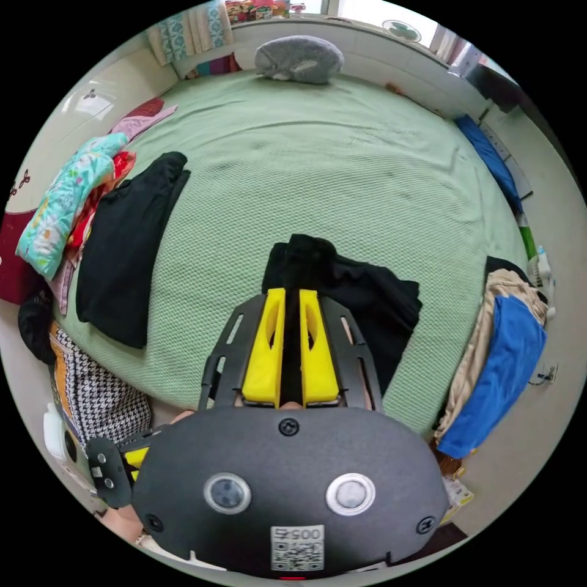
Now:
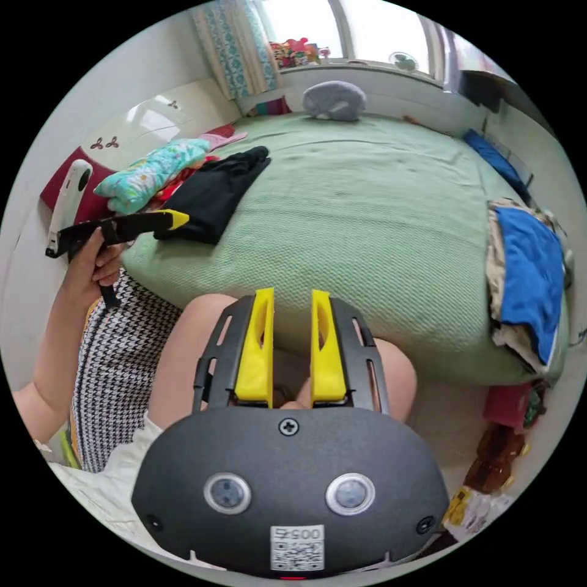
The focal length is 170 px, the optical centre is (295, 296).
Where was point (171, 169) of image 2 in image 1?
[74, 202]
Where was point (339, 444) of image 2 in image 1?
on the gripper
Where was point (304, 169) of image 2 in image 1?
[237, 195]
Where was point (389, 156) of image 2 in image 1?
[374, 162]
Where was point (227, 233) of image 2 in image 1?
[151, 329]
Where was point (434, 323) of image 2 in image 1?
hidden
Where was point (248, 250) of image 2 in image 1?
[182, 366]
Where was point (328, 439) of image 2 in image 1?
on the gripper
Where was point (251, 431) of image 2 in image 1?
on the gripper
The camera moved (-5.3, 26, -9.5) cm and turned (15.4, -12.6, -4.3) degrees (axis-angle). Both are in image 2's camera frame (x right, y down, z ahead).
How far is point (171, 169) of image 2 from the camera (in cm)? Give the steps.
In image 1: (74, 202)
Lens distortion: too large to triangulate
Estimated depth: about 44.4 cm
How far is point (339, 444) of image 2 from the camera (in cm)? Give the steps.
In image 1: it moves with the camera, so can't triangulate
Estimated depth: about 3.9 cm
